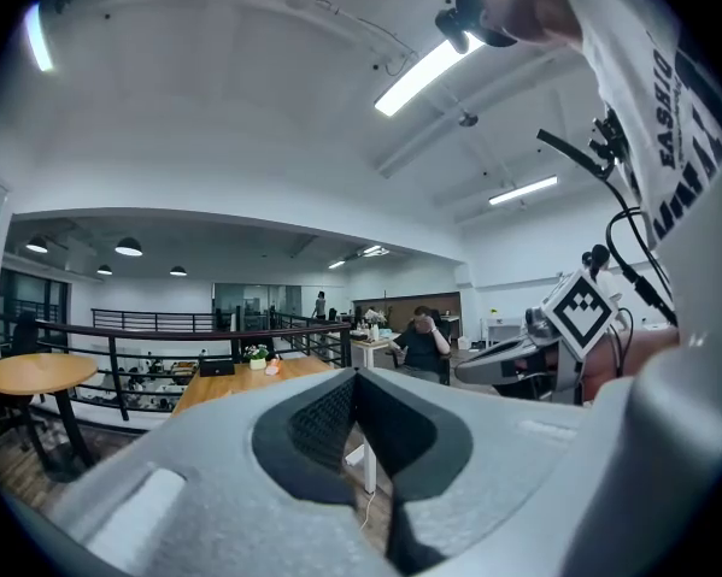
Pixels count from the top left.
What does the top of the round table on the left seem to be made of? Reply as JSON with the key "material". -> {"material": "wood"}
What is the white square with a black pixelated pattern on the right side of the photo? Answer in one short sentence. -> It is a visual tracking marker attached to a device.
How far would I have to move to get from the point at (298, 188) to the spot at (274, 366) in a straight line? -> 6.5 ft
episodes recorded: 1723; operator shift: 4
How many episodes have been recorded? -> 1723 episodes
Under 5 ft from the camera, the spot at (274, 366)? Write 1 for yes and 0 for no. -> 1
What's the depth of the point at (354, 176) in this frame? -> 8.3 ft
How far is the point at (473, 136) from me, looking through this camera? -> 6.4 ft
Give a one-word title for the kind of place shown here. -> Office
